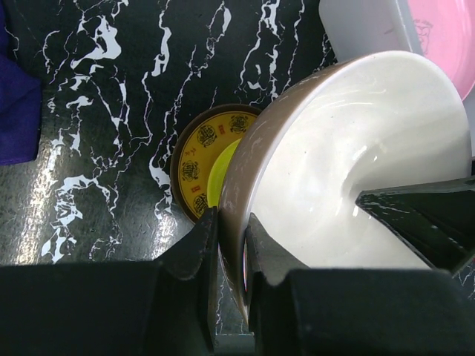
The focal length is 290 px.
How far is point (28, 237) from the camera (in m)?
0.268
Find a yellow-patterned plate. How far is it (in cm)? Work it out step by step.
Location: (221, 125)
Edge pixels: (177, 200), (231, 104)
Apparent size = sqrt((231 - 177)**2 + (200 - 104)**2) = 110 px
True size ~ 12.0 cm
Distance from the camera = focal length * true size / apparent size = 290 * 12.0 / 110 = 31.6 cm
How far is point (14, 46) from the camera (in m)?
0.250
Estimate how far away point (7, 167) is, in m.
0.256
